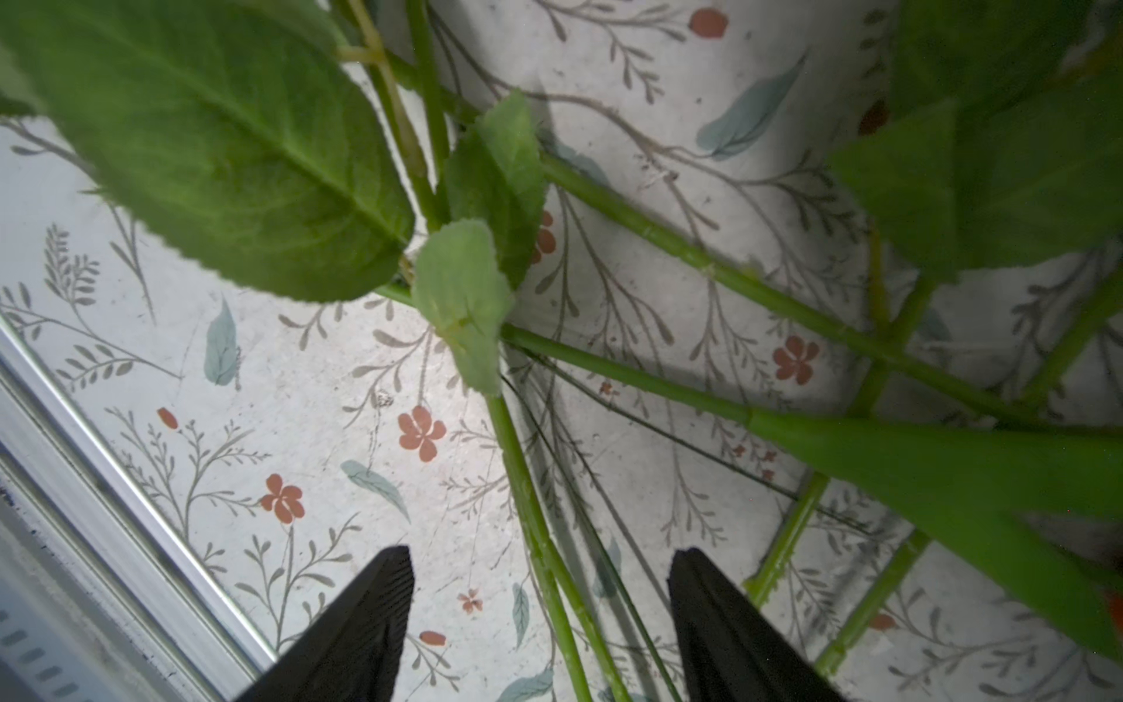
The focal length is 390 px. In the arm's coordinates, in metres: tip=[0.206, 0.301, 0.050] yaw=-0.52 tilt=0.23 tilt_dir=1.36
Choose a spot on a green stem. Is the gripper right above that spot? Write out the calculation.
Green stem: pixel (528, 486)
Where the gripper would land: (555, 467)
Error right in the image ≈ -0.009 m
Error up in the image ≈ -0.004 m
Image right, in the arm's axes = (cos(yaw), sin(yaw)) = (cos(-0.52), sin(-0.52)) = (0.868, -0.497)
Image up, in the arm's axes = (-sin(yaw), cos(yaw)) = (0.497, 0.868)
Move = error right · image right + error up · image up = -0.009 · (0.868, -0.497) + (-0.004) · (0.497, 0.868) = (-0.010, 0.001) m
Target = tip + move = (0.206, 0.301) + (-0.010, 0.001) = (0.196, 0.302) m
Distance to move = √((-0.010)² + 0.001²) = 0.010 m
Lined up (within 0.02 m)? 0.010 < 0.02, so yes
